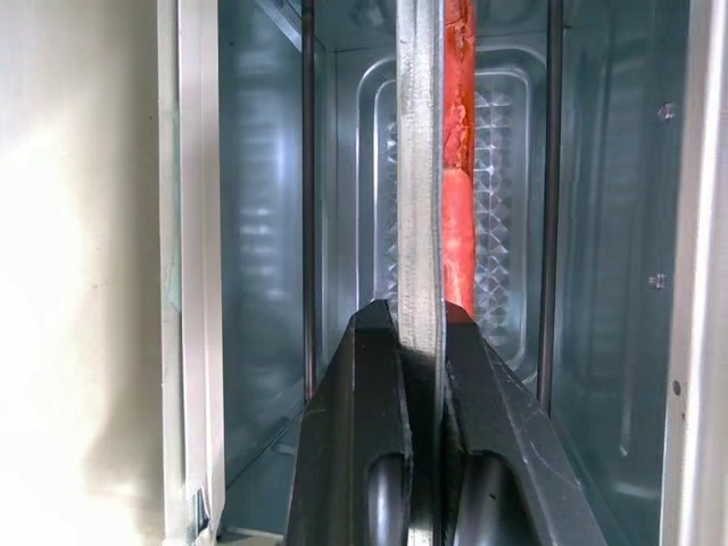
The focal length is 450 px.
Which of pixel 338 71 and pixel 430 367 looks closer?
pixel 430 367

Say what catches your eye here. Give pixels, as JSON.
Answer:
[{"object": "sausage", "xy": [460, 148]}]

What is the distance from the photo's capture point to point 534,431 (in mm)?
61

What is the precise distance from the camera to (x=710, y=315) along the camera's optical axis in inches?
5.14

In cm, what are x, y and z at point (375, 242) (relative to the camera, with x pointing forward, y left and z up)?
(36.6, -1.2, 2.4)

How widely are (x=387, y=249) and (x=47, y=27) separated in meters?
0.252

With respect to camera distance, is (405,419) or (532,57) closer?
(405,419)

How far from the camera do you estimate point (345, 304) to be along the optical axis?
1.220 ft

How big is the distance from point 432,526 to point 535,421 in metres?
0.022

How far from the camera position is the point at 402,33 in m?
0.067

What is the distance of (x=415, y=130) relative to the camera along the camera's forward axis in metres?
0.066

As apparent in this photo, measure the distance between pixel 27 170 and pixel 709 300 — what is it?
0.228 m

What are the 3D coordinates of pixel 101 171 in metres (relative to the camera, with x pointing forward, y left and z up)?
(0.184, 0.108, 0.042)

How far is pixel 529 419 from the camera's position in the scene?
0.204ft

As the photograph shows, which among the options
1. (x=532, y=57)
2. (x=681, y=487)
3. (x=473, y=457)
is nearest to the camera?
(x=473, y=457)

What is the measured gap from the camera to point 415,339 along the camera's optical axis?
6.8 centimetres

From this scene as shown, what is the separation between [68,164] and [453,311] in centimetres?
17.0

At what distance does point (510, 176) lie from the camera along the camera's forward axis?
0.340 m
